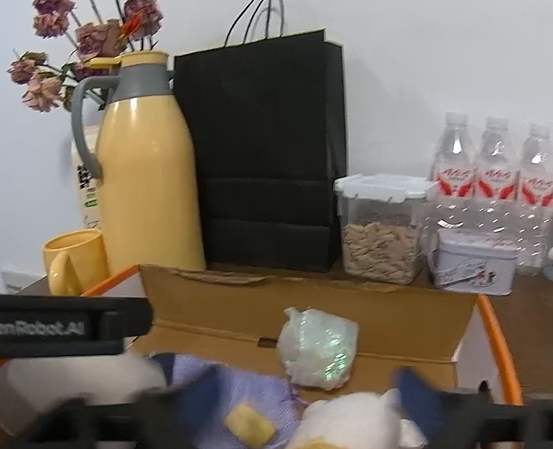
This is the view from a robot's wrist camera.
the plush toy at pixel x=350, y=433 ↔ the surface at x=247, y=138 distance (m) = 0.42
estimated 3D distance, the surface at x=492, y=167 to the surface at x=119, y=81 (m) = 0.50
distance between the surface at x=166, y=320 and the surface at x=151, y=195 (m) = 0.15
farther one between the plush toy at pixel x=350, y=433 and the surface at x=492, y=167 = surface at x=492, y=167
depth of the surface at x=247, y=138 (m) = 0.51
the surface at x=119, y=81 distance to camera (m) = 0.41
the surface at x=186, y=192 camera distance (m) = 0.46
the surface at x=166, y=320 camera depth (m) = 0.37
